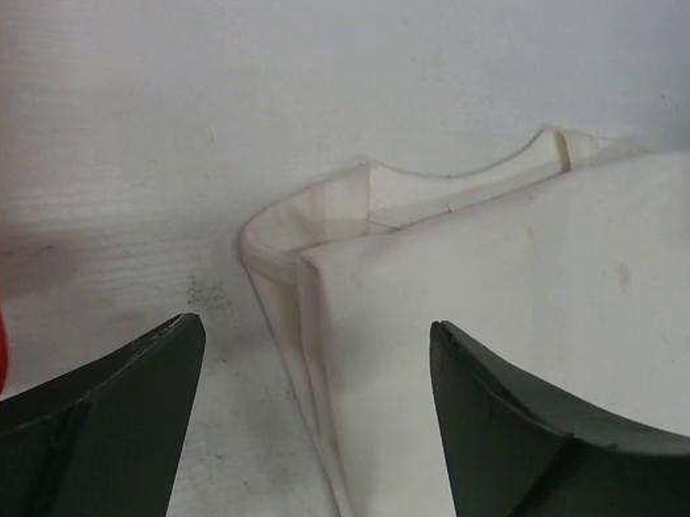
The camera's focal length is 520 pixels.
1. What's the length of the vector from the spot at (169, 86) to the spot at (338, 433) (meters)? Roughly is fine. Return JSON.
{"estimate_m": 0.17}
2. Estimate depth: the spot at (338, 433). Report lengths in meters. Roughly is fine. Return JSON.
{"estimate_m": 0.24}
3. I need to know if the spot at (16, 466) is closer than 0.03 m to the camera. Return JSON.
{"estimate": false}
